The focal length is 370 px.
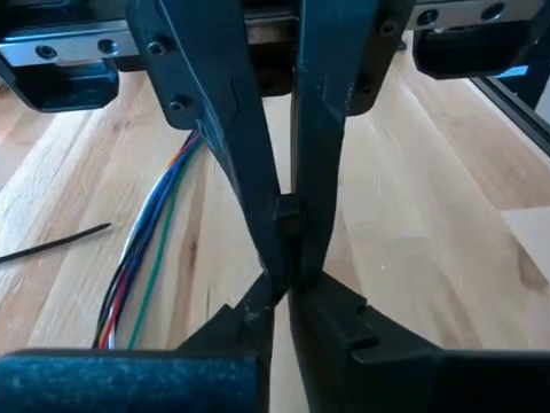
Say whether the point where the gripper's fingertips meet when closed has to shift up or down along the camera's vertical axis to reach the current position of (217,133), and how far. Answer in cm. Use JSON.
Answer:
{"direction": "up", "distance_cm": 3.8}

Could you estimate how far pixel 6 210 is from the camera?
0.27m

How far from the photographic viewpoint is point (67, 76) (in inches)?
5.16

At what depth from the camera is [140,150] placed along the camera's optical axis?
1.022ft

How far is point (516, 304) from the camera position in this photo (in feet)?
0.60

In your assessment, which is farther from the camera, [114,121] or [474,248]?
[114,121]

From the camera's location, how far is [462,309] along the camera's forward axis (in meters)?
0.18

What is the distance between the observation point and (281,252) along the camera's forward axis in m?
0.09

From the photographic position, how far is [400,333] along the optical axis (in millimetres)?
65

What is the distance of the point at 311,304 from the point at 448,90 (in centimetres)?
32.3

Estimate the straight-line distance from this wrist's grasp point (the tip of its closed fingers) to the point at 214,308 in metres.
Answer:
0.10

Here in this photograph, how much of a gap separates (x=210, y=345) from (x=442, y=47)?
0.14m

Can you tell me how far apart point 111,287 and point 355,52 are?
0.601 ft

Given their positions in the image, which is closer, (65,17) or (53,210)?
(65,17)

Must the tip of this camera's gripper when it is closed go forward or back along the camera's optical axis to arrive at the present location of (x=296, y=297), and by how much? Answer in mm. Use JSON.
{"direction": "back", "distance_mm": 21}

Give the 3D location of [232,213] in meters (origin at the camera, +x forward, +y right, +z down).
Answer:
(0.244, -0.029, 0.005)

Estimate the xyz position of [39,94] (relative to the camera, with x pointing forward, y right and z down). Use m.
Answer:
(0.130, -0.087, -0.041)

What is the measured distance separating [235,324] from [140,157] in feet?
0.88

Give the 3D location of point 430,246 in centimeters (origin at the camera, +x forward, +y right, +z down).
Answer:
(21.2, 8.5, 2.2)

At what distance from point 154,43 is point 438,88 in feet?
1.01

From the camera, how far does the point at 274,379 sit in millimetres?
164

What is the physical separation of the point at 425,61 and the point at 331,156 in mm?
83

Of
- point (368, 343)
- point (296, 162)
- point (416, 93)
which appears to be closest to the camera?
point (368, 343)

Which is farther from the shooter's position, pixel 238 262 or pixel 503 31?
pixel 238 262

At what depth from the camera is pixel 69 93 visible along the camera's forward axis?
0.13 meters

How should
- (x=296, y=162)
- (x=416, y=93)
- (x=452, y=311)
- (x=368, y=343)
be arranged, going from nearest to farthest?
(x=368, y=343)
(x=296, y=162)
(x=452, y=311)
(x=416, y=93)

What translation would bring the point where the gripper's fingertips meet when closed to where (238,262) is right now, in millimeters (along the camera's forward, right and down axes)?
(104, -23, 12)
